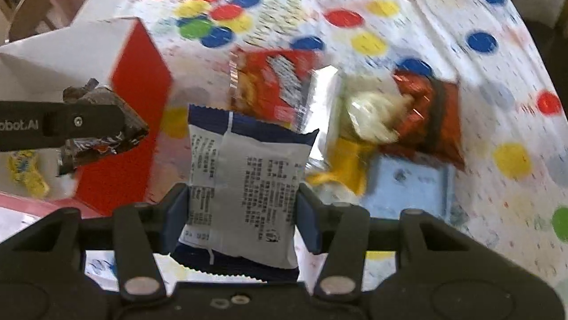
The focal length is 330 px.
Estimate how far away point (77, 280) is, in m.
0.053
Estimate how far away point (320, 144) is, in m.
0.288
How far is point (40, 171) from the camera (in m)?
0.381
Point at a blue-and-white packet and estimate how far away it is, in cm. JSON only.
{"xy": [249, 189], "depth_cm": 13.4}
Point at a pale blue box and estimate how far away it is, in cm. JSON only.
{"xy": [409, 189], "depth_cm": 26.3}
